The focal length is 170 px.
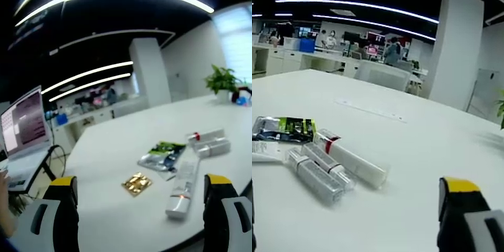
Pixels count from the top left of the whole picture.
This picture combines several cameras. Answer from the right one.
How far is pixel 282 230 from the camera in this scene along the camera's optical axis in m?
0.156

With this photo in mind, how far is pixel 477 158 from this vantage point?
49.7 centimetres

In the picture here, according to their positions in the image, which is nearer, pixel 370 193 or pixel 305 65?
pixel 370 193

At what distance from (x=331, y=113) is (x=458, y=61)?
2540 millimetres

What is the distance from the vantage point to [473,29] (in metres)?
2.078

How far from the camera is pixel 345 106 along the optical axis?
62.0 centimetres

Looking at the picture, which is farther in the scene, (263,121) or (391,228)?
(263,121)

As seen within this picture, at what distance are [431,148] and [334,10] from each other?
5.662m

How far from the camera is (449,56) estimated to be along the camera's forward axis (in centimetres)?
233.7

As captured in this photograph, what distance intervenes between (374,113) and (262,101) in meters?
0.403

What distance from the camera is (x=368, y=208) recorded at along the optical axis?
0.241m

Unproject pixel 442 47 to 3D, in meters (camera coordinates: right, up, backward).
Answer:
(1.064, 1.165, -2.293)

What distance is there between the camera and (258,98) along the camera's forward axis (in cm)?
46.1

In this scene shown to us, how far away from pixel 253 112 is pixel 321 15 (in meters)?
5.761

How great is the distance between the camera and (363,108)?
2.111ft

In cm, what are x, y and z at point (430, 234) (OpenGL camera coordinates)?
(8.9, -16.8, -21.5)

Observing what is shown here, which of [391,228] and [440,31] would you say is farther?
[440,31]

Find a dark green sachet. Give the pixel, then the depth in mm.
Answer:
(282, 129), 349 mm
